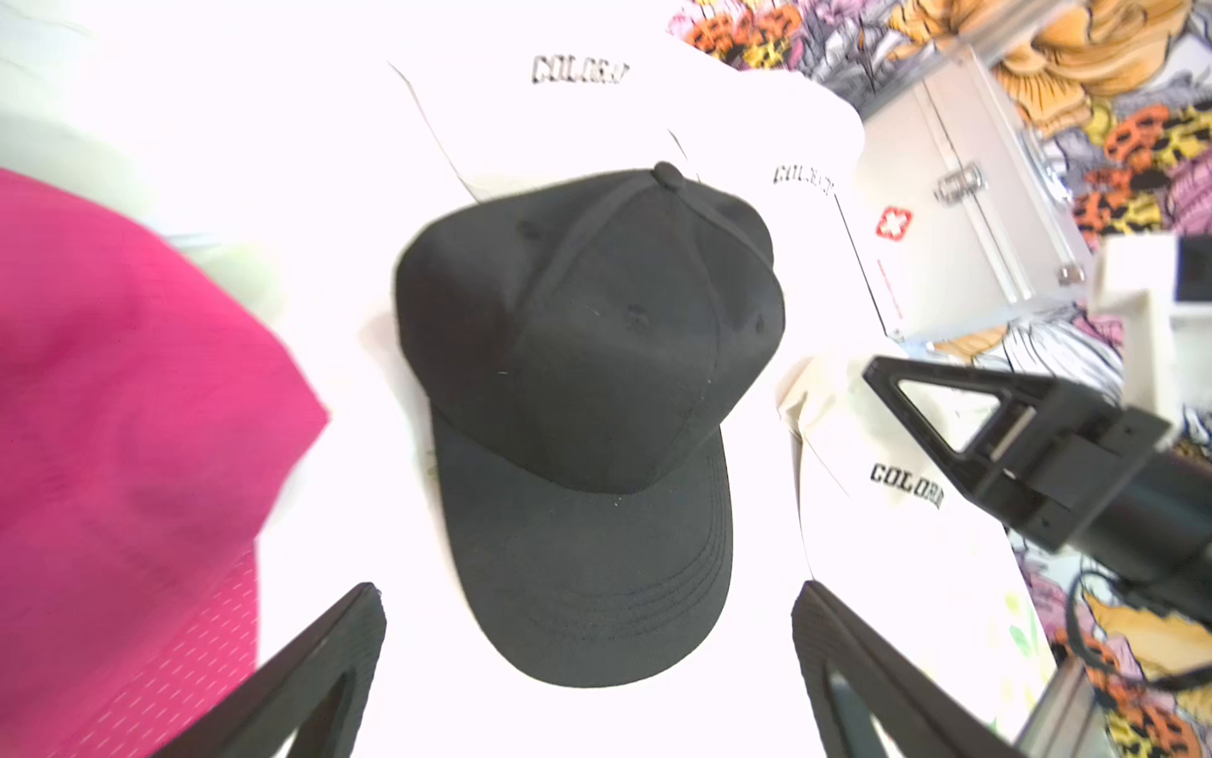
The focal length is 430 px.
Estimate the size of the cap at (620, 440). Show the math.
Real size: about 22.0 cm
Endpoints: (560, 185), (673, 664)
Apparent size = sqrt((673 - 560)^2 + (664 - 185)^2) = 492 px
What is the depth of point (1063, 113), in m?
0.52
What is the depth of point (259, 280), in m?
0.19
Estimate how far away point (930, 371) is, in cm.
24.5
